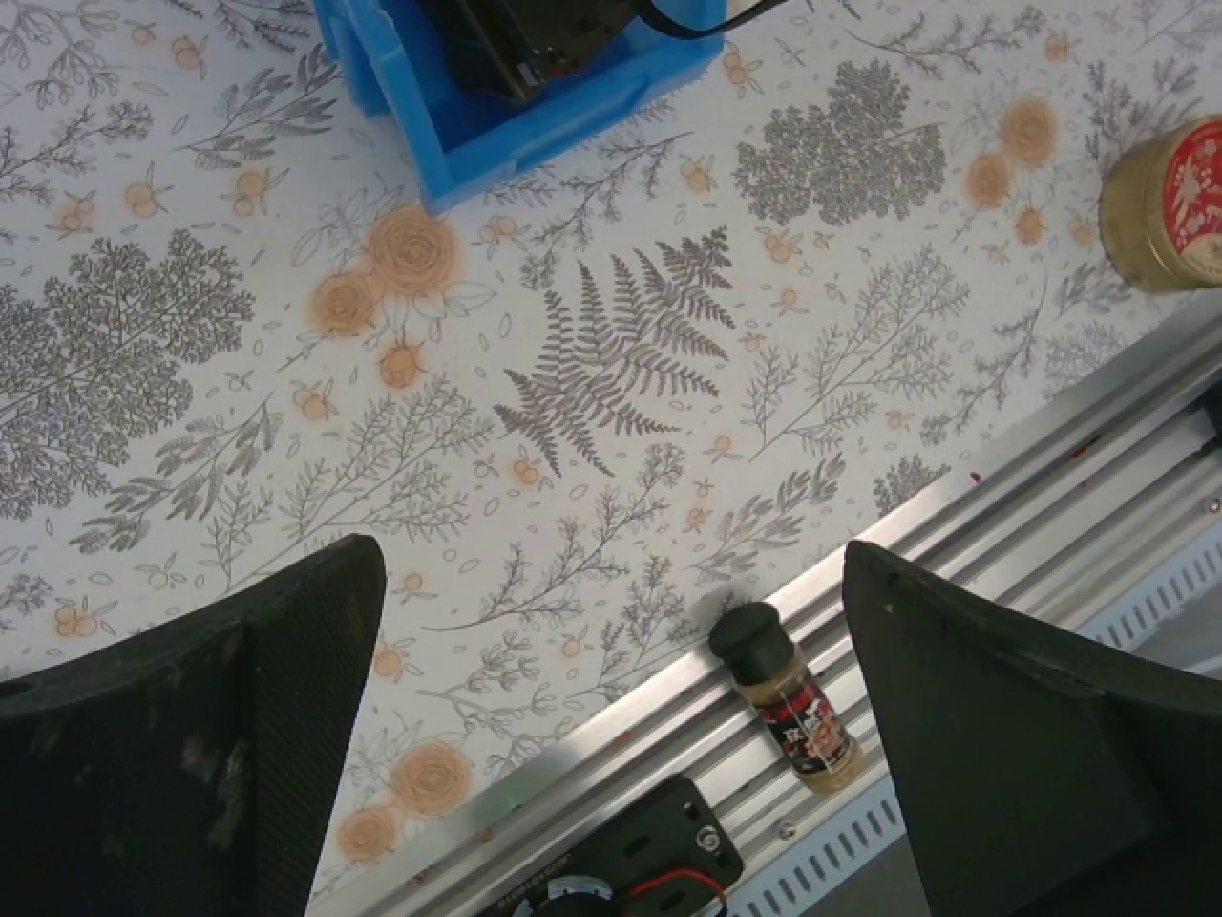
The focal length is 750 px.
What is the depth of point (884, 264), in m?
0.424
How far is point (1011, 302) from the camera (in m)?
0.445
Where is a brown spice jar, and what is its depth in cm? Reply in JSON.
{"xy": [1159, 205], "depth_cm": 41.9}
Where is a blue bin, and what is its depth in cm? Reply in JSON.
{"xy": [472, 142], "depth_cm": 31.4}
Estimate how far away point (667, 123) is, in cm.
39.0
